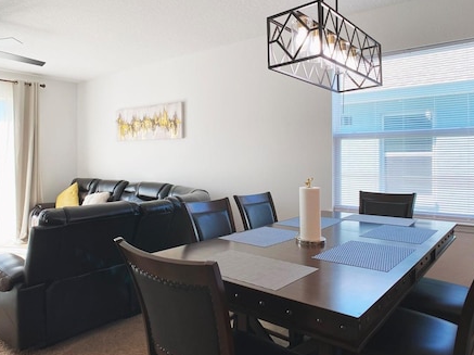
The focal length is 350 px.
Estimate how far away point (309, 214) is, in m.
1.790
